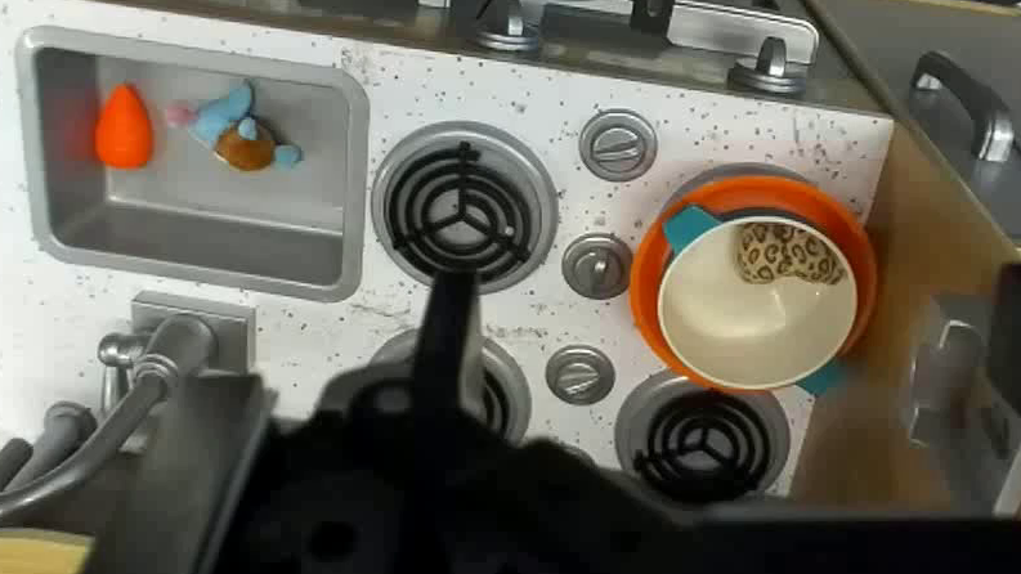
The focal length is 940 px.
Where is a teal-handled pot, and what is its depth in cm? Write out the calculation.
Position in the image: (755, 348)
Edges: (659, 293), (855, 306)
Size in the image = √((855 - 659)² + (306 - 293)²) = 196 px
True size ≈ 12.7 cm
Distance = focal length · true size / size in the image = 940 · 12.7 / 196 = 60.9 cm
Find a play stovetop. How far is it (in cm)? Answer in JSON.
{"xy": [546, 321], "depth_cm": 71.8}
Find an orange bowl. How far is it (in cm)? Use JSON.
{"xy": [646, 294], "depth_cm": 63.3}
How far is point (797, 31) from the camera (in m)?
0.69
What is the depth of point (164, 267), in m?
0.73
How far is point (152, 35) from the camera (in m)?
0.66
